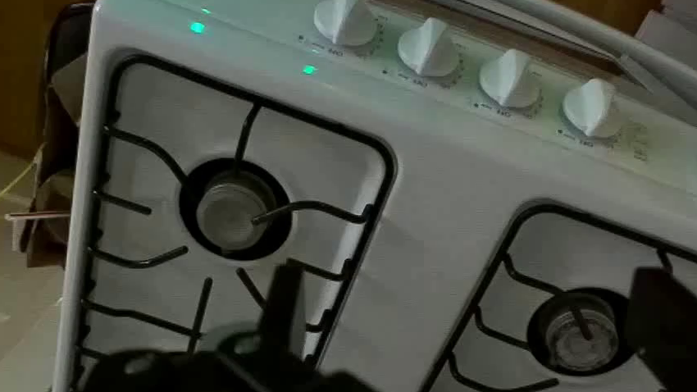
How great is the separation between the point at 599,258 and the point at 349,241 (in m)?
0.202

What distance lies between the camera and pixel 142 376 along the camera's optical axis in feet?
0.336

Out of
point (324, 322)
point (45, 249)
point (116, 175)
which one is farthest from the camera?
point (45, 249)

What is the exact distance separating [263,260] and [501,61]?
0.256m

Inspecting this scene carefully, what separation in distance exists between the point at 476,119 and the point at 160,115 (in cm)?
24.4

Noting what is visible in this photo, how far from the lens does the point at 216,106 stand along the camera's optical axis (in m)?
0.462

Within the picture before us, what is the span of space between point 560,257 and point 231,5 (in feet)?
1.078

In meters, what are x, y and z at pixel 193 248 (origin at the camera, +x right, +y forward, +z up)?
(-0.135, 0.521, -0.046)

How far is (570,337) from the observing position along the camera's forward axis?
1.696 feet

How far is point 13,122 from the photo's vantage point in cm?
147.8

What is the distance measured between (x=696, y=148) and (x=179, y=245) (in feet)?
1.466

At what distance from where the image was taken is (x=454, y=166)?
45.9 centimetres

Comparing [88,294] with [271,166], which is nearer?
[271,166]

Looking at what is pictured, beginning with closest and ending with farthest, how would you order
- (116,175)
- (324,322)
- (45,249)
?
1. (116,175)
2. (324,322)
3. (45,249)

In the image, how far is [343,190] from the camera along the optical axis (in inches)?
19.01

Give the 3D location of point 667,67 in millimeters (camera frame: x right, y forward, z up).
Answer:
(286, 546, 115)

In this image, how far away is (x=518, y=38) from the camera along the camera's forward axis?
0.566 meters

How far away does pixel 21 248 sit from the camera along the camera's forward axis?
0.783 meters

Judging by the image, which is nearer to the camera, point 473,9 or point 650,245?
point 650,245

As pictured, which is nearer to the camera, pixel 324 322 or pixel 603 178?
pixel 603 178

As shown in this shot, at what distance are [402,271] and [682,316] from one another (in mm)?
377

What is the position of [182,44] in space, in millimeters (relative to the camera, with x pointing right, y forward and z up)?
(-119, 438, 109)

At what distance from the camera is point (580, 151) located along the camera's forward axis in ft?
1.541
